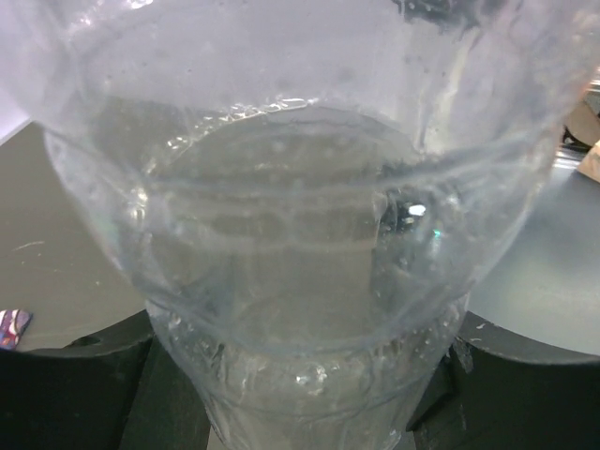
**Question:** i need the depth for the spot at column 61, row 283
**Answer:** 49.1 centimeters

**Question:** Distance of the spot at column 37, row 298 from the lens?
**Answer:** 47.2 centimeters

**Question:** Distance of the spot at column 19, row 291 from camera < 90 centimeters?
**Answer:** yes

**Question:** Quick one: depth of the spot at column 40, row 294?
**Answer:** 47.7 centimeters

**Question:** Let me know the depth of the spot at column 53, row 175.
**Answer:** 63.5 centimeters

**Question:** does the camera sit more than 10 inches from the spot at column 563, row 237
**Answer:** yes

